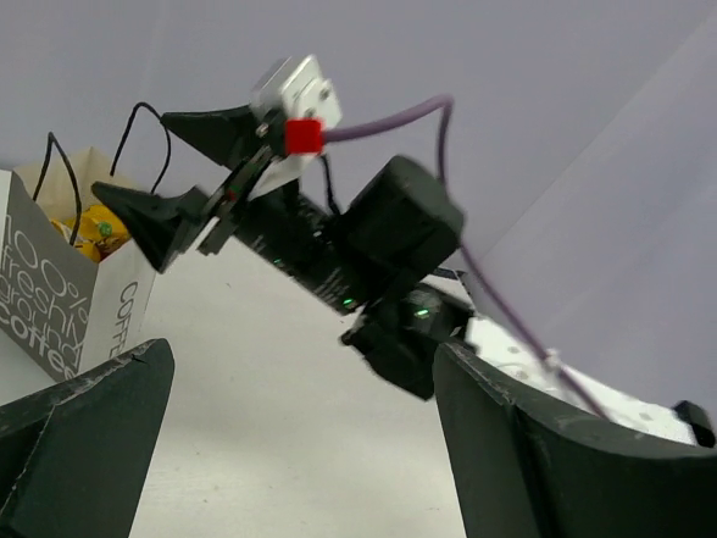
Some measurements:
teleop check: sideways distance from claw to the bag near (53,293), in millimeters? 253 mm to the left
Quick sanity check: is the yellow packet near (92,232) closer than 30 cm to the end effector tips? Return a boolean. False
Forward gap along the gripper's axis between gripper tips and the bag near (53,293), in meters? 0.212 m
